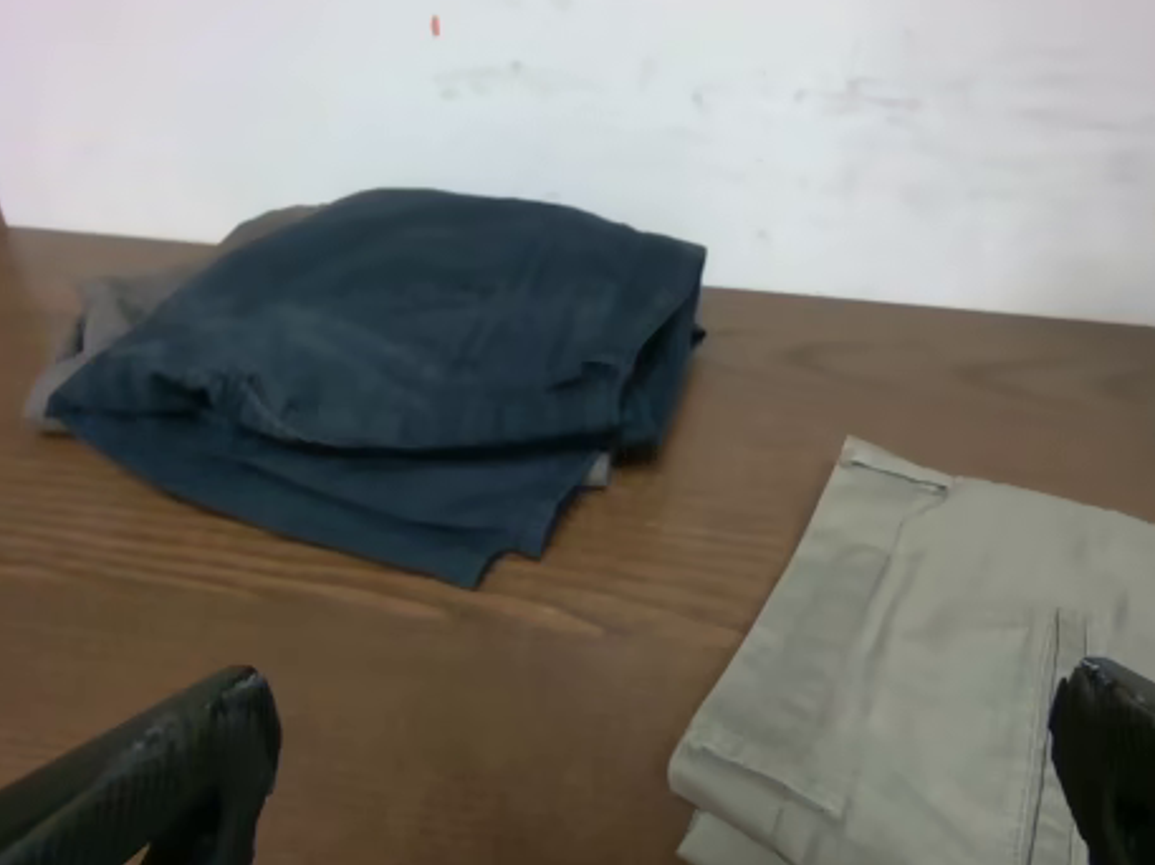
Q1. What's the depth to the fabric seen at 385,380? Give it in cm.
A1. 38.9cm

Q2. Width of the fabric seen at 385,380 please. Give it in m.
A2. 0.253m

